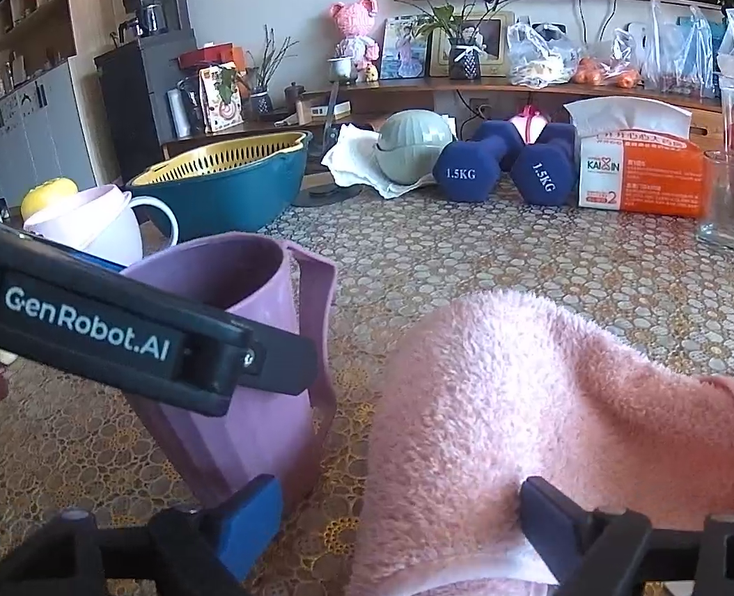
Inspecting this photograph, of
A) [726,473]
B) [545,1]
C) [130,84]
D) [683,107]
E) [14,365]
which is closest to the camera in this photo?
[726,473]

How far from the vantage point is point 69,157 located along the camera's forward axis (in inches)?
110.71

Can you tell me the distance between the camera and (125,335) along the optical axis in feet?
0.351

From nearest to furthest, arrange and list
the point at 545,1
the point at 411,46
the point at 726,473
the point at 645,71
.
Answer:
the point at 726,473
the point at 645,71
the point at 545,1
the point at 411,46

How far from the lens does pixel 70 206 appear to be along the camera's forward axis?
1.265ft

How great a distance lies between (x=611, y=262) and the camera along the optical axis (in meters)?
0.371

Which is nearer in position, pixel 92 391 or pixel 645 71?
pixel 92 391

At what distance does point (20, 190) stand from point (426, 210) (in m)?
3.906

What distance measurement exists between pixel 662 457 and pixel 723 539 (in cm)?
10.3

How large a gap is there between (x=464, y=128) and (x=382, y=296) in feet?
5.890

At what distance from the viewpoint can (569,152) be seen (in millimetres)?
465

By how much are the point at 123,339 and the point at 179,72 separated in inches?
106.26

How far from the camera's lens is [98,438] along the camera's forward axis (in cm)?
26.4

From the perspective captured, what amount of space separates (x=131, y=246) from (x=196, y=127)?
2.234 m

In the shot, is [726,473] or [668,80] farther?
[668,80]

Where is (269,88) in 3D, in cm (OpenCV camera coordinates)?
(-47.6, -101.3, 233.5)

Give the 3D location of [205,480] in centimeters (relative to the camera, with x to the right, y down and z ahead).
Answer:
(-5.8, 6.2, 16.8)

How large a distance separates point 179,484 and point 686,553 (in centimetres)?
21.9

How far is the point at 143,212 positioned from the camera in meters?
0.418

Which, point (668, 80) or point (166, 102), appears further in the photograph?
point (166, 102)

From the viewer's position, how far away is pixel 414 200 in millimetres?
543

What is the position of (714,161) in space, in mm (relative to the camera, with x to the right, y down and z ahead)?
(293, -128, 364)

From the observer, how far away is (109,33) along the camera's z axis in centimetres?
252.3
